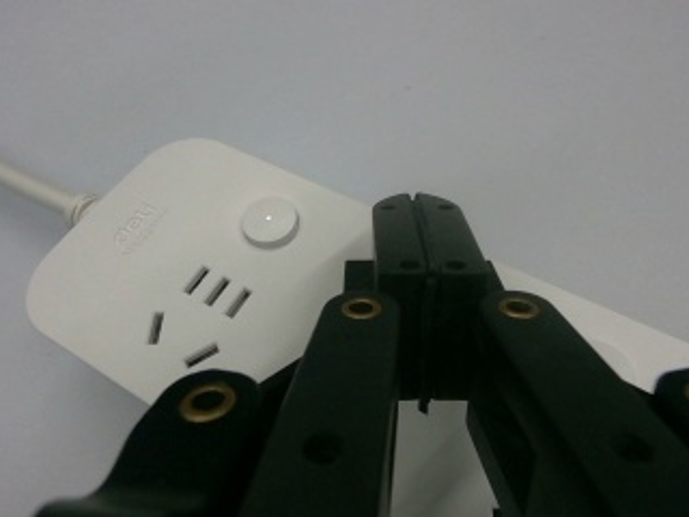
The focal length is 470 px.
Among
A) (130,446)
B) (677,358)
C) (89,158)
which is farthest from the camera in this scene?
(89,158)

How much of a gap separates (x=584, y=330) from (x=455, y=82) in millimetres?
125

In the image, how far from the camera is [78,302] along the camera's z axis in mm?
117

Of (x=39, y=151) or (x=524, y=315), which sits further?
(x=39, y=151)

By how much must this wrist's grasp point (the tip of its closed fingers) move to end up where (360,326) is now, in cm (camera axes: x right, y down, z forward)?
(-1.1, 1.5, -3.6)

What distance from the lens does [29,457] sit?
0.131 metres

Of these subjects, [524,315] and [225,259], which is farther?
[225,259]

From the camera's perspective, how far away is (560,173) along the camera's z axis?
0.532ft

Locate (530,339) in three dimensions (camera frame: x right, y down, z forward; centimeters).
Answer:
(2.7, 1.2, 6.6)

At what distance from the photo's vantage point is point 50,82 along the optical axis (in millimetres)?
213

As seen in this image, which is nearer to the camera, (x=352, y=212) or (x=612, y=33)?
(x=352, y=212)

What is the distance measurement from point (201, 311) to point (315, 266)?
0.029 metres

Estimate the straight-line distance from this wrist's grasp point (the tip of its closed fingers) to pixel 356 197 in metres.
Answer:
0.061

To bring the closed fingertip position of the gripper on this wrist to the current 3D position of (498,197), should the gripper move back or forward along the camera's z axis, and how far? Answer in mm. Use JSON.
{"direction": "forward", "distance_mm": 52}

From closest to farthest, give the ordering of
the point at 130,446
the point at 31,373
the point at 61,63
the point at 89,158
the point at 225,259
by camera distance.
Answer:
1. the point at 130,446
2. the point at 225,259
3. the point at 31,373
4. the point at 89,158
5. the point at 61,63

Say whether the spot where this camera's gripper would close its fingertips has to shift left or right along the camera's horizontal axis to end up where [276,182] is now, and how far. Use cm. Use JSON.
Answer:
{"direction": "left", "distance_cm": 3.2}

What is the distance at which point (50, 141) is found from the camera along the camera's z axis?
7.64 inches

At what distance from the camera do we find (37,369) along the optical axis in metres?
0.143

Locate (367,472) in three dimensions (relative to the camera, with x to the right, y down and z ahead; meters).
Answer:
(0.002, 0.022, 0.049)

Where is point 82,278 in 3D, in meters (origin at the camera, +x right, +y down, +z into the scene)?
(-0.064, 0.005, 0.120)

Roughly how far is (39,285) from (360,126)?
118mm

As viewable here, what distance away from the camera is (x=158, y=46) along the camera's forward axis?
0.220 meters

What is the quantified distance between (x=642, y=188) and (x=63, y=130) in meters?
0.223

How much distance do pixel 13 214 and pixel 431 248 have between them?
6.30 inches

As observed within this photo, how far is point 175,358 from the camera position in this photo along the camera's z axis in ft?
0.355

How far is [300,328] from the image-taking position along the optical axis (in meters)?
0.109

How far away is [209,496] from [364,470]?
16 mm
